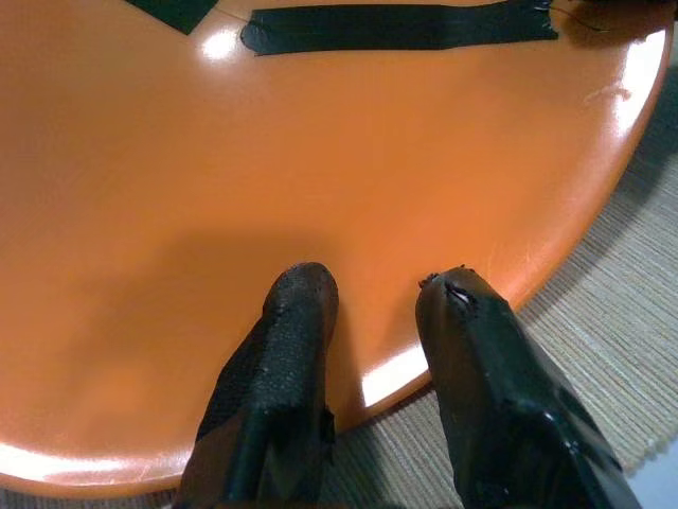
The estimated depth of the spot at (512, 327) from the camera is 7.1 centimetres.
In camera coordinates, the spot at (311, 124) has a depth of 13.3 centimetres.
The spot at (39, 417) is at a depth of 10.0 centimetres.
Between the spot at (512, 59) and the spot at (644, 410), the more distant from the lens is the spot at (512, 59).
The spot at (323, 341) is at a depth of 7.6 centimetres.
